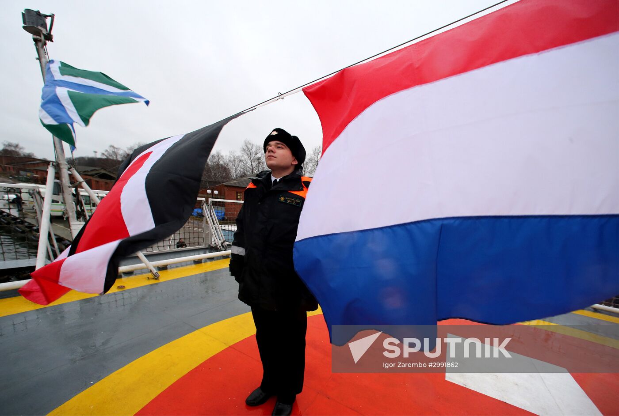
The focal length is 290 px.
Checking: how far is the black fur hat from my camera right now?
[a] 1.87 m [b] 0.50 m [c] 0.26 m [d] 0.97 m
Answer: [a]
The black trousers — depth?
[a] 1.83 m [b] 0.64 m [c] 1.08 m [d] 0.38 m
Answer: [a]
Give me the range from the camera to the black white and red flag @ (x=131, y=214).
[a] 0.88 m [b] 1.60 m [c] 0.27 m [d] 0.49 m
Answer: [b]
